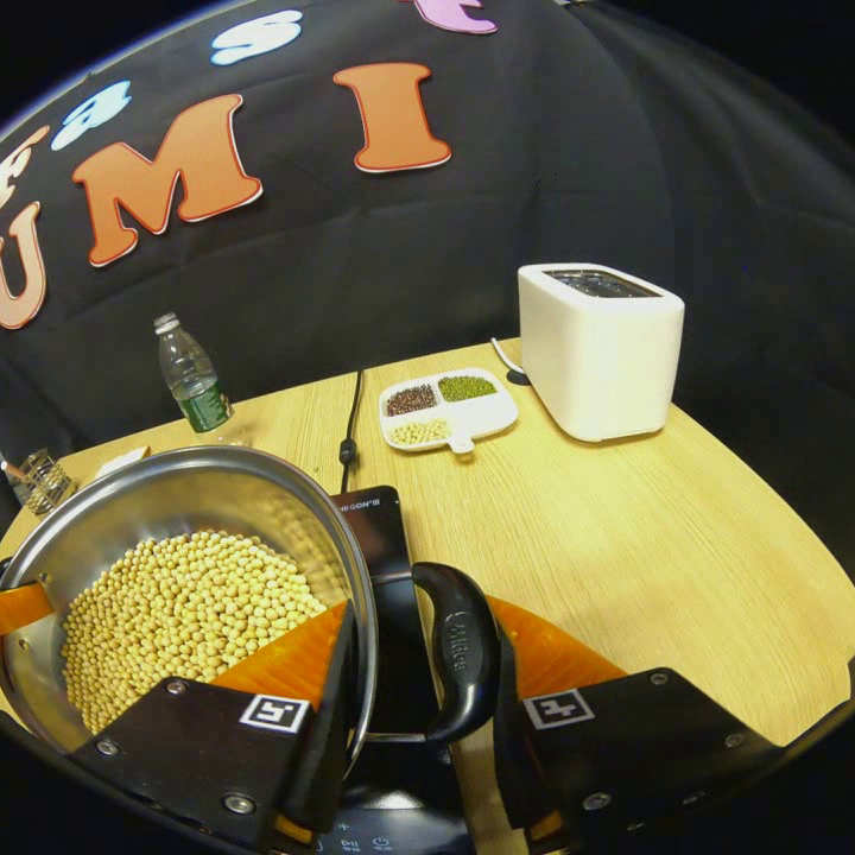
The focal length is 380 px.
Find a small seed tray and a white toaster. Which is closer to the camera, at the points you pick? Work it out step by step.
Small seed tray: pixel (474, 417), depth ~ 40.4 cm
White toaster: pixel (601, 322), depth ~ 25.2 cm
Comparison: 25.2 < 40.4
Closer to the camera: white toaster
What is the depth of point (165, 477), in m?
0.212
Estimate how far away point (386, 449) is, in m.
0.413
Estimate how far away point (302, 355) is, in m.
0.633
